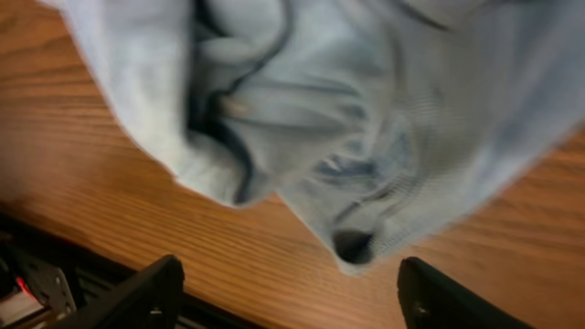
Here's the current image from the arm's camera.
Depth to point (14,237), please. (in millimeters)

Point (14,237) sits about 292 millimeters away.

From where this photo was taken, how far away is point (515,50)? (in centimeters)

I'd say 10.9 centimeters.

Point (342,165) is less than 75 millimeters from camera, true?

no

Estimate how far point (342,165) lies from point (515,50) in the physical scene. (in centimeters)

8.4 centimeters

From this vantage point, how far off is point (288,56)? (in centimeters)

I'd say 14.1 centimeters.

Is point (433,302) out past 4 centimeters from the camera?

yes

